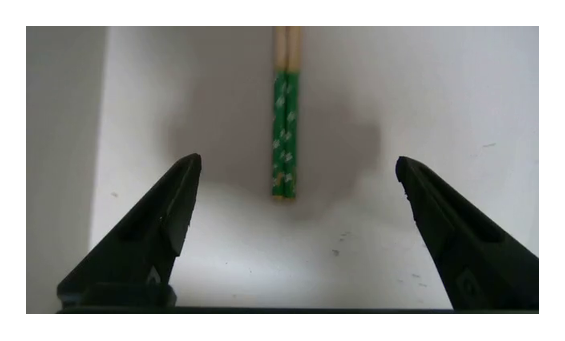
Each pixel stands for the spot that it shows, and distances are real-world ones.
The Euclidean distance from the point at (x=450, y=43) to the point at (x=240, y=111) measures twelve centimetres.
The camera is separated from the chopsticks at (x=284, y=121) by fifteen centimetres.
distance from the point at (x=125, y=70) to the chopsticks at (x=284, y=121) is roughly nine centimetres
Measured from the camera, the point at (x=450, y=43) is fourteen centimetres away.
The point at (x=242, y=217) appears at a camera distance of sixteen centimetres.
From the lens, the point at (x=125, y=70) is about fourteen centimetres away.
